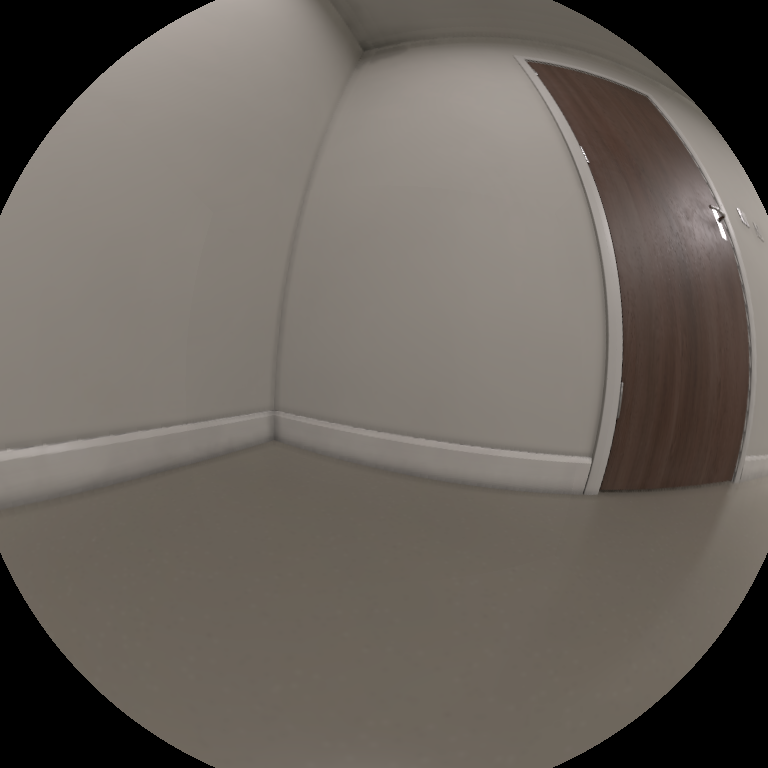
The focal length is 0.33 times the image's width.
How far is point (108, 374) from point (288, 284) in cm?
60.8

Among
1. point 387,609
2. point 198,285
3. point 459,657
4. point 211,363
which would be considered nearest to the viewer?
point 459,657

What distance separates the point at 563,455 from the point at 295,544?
0.603 meters

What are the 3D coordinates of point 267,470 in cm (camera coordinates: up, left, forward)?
(-20.9, 28.2, 54.3)

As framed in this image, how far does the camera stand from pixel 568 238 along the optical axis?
18.21 inches

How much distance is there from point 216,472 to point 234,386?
0.249 m

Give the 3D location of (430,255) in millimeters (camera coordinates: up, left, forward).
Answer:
(336, -122, 595)

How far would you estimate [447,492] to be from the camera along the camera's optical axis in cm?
52.8

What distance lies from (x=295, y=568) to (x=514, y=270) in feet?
2.407

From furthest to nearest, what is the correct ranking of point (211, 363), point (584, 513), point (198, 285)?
point (211, 363), point (198, 285), point (584, 513)

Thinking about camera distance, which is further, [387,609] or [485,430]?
[485,430]

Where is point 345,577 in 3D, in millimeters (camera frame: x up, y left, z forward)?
(-248, 49, 255)

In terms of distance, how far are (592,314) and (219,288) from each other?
3.095 ft

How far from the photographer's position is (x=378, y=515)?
0.420m

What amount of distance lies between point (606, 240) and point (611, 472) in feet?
2.027

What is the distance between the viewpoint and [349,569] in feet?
0.892

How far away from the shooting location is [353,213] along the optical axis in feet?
2.187

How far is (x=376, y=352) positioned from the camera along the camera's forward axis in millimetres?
654

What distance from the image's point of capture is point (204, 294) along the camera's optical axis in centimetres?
48.3

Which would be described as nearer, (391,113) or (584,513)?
(584,513)

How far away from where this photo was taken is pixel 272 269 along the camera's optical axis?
68.8 cm

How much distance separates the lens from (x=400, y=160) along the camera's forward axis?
0.606m

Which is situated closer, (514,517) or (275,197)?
(514,517)
